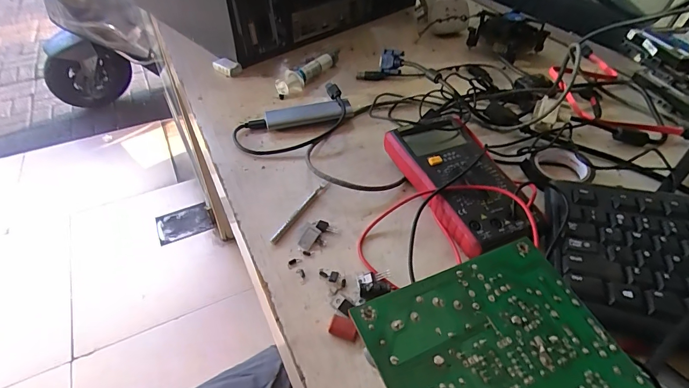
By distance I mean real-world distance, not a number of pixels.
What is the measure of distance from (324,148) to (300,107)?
73 millimetres

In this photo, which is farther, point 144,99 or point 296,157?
point 144,99

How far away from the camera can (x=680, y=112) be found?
479mm

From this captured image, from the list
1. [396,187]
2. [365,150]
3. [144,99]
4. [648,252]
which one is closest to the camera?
[648,252]

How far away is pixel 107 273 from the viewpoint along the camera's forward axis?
45.41 inches

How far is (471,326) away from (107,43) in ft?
5.037

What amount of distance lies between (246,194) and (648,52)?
52.4cm

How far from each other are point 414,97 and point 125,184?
1282mm

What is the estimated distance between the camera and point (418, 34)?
611 mm

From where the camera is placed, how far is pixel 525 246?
201mm

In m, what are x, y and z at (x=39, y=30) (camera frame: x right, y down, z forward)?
(-1.318, -0.707, 1.685)

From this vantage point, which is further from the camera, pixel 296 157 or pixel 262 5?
pixel 262 5

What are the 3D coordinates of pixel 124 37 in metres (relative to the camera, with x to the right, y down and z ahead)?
(-0.734, -0.524, 1.303)

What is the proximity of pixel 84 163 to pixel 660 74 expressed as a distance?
165.4 cm

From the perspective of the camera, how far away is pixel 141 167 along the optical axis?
1453 millimetres

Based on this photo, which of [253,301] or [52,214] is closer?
[253,301]

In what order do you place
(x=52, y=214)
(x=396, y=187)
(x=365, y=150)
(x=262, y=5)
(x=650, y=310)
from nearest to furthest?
1. (x=650, y=310)
2. (x=396, y=187)
3. (x=365, y=150)
4. (x=262, y=5)
5. (x=52, y=214)

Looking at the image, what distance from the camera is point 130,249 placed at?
1204 mm

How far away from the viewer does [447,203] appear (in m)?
0.340

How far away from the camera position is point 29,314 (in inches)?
44.34

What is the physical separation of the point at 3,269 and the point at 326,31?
1.241 meters

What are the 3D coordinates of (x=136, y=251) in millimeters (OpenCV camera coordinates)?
(-644, 177, 1205)

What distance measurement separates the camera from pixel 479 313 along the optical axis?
174 millimetres
